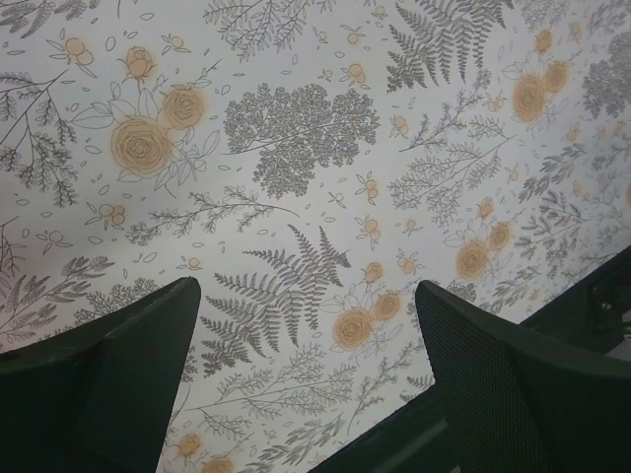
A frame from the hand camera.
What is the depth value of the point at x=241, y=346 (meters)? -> 0.327 m
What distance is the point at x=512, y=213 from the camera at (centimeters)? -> 40.6 cm
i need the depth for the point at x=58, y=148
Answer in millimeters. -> 254 mm
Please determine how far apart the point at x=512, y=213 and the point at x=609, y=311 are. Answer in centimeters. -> 21.5 cm
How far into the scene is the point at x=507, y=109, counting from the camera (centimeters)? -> 37.8 cm
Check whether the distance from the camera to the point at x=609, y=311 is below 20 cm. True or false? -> False
